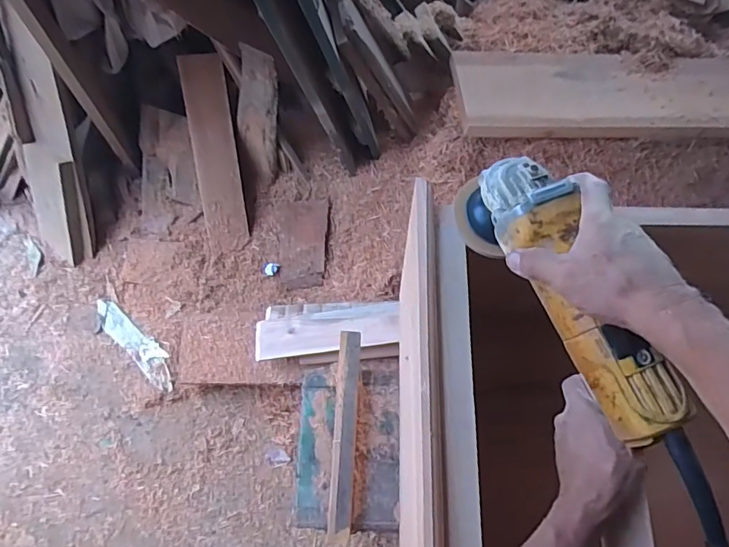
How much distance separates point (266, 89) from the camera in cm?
123.8

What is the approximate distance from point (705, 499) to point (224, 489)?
1161mm

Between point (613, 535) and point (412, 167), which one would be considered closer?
point (613, 535)

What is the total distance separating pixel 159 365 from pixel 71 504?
39.1cm

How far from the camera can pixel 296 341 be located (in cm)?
117.4

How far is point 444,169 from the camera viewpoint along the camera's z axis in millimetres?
1188

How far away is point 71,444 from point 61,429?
0.163 ft

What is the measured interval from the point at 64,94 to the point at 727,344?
135.0cm

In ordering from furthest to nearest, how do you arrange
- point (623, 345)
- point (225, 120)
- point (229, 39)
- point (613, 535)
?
point (225, 120) > point (229, 39) > point (613, 535) > point (623, 345)

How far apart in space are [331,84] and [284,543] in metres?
1.091

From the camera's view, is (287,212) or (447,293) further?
(287,212)

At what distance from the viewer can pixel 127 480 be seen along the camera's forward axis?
4.132ft

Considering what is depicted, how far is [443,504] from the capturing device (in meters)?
0.433

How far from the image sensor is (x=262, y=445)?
1286 millimetres

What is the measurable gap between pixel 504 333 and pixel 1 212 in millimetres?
1459

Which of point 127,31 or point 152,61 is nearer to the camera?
point 127,31

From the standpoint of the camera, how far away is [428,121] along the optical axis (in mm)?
1336

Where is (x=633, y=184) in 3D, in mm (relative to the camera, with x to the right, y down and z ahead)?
(642, -212, 1156)

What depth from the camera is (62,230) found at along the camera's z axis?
4.527 ft

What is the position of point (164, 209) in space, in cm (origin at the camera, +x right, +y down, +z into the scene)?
(-56.7, -18.1, 141.5)

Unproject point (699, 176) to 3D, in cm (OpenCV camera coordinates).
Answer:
(81.6, -23.7, 117.9)

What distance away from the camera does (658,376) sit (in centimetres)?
35.4

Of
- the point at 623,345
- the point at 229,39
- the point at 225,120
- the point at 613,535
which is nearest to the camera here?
the point at 623,345
